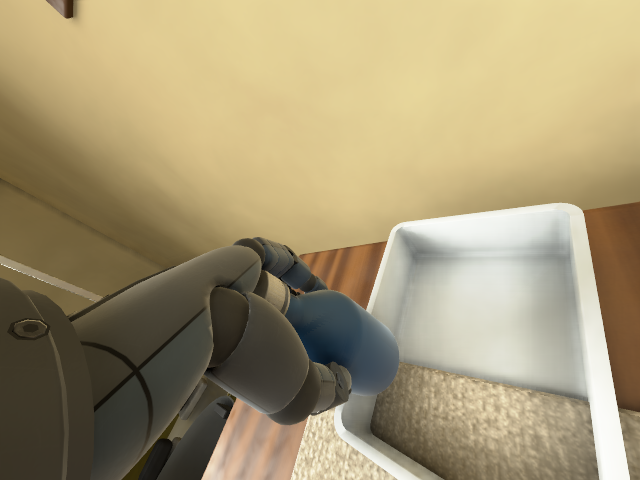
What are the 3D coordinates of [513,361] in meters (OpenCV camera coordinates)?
(0.151, 0.095, 0.180)

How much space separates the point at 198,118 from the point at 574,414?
2.430ft

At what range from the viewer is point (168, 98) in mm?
544

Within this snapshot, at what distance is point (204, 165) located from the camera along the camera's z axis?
0.704 meters

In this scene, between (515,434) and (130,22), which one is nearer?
(515,434)

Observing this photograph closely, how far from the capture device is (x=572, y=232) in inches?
6.26

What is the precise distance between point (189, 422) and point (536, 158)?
198.7 centimetres

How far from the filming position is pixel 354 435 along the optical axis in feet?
0.546

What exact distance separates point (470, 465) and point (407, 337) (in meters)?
0.099

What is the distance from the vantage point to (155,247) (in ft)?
5.285

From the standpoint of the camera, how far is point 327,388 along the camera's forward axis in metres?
0.095

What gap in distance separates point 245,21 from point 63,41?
476 mm

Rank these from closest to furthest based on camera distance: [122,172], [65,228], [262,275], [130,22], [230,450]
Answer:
[262,275]
[230,450]
[130,22]
[122,172]
[65,228]

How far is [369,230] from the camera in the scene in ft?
2.312

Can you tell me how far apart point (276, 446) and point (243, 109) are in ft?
1.923

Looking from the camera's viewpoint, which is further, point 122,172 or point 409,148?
point 122,172

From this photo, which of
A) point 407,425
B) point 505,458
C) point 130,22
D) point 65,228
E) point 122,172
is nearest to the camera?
point 505,458

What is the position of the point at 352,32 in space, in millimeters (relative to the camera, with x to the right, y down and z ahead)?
(48, -308, 341)

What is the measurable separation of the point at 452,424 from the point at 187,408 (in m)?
1.797

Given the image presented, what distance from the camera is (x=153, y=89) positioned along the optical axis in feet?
1.760

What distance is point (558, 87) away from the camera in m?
0.319

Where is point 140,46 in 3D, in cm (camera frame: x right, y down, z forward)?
(-36.1, -38.9, 46.2)
